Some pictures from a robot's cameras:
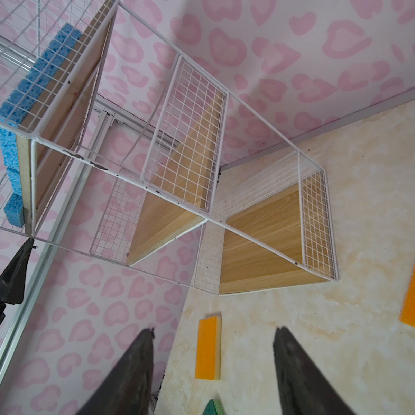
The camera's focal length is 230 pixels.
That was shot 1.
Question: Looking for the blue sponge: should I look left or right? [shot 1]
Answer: Left

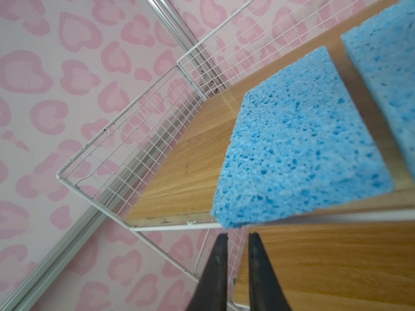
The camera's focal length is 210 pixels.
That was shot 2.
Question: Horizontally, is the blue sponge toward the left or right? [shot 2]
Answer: Right

